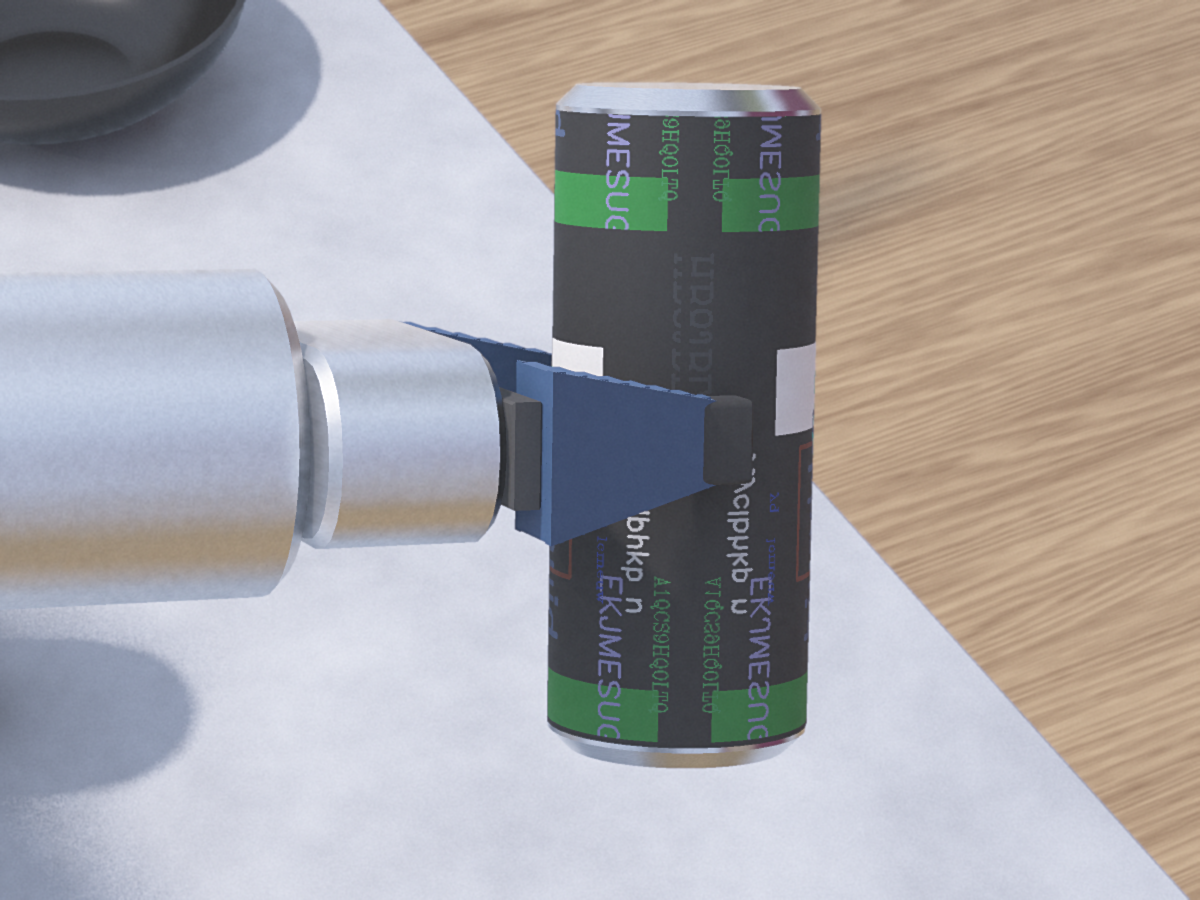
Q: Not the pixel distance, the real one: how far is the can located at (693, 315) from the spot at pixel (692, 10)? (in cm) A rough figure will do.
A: Best guess: 221 cm.
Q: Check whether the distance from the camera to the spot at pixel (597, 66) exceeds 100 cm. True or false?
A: True
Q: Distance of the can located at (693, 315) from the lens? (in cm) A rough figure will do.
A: The can located at (693, 315) sits about 66 cm away.
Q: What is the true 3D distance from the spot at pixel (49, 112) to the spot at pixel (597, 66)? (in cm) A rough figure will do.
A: My estimate is 157 cm.
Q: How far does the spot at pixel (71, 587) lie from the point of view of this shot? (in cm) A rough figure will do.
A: Depth: 63 cm.
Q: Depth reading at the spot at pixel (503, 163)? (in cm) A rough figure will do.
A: 129 cm or so.
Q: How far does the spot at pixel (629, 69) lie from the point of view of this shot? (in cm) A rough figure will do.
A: 278 cm.
